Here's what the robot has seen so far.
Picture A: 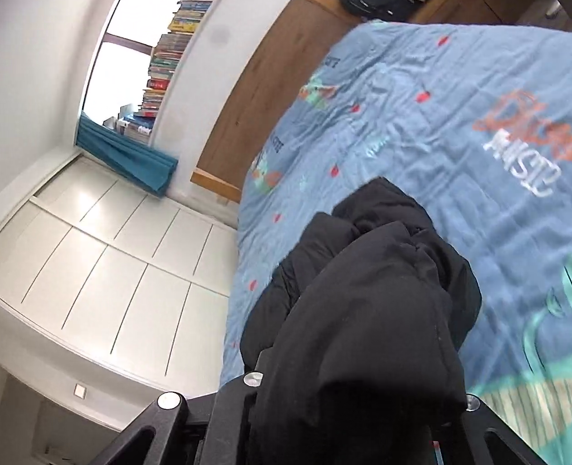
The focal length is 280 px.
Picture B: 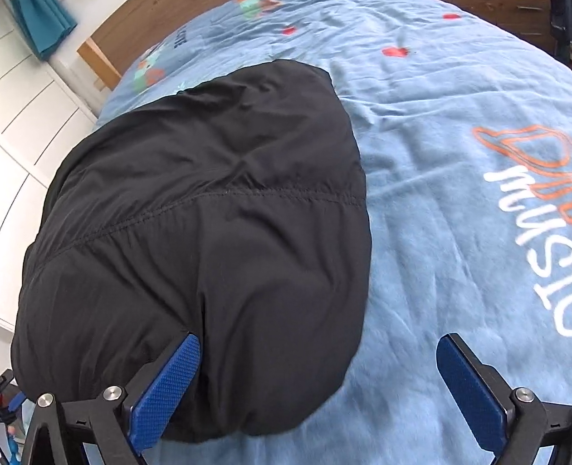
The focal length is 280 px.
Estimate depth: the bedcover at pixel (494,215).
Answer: Roughly 0.16 meters from the viewpoint.
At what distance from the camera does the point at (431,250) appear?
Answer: 0.18 meters or so.
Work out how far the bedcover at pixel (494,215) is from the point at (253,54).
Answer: Close to 0.63 meters.
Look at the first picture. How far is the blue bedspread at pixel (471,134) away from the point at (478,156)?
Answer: About 0.05 meters, straight-line.
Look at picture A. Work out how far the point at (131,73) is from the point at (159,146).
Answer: It's about 0.65 meters.
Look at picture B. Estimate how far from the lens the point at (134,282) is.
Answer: The camera is 0.15 meters from the point at (134,282).
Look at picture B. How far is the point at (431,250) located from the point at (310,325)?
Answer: 0.11 meters
